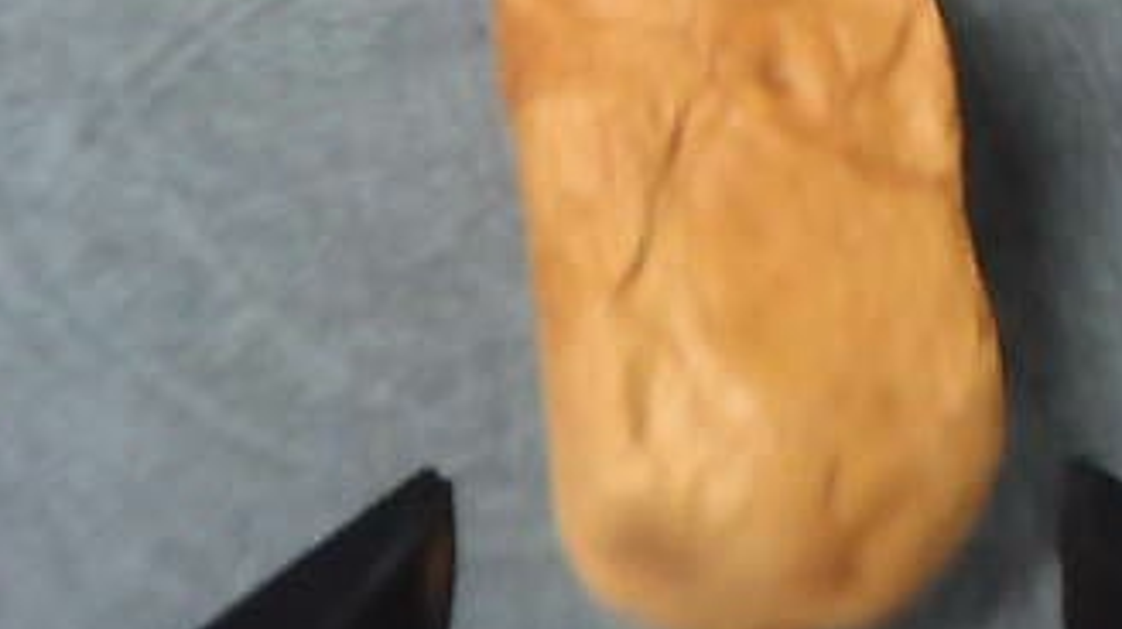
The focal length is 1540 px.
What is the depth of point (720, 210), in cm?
15.1
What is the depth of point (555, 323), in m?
0.154
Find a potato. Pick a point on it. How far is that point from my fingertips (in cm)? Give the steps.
Where the fingertips would meet: pixel (765, 519), depth ≈ 12.3 cm
Potato: pixel (747, 230), depth ≈ 15.1 cm
Forward = object depth − fingertip depth = 15.1 − 12.3 = 2.8 cm
Right of the fingertips ≈ -0.2 cm
Down from the fingertips ≈ -2.2 cm
Distance = √(forward² + right² + down²) = √(2.8² + (-0.2)² + (-2.2)²) = 3.6 cm
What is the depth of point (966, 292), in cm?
15.5
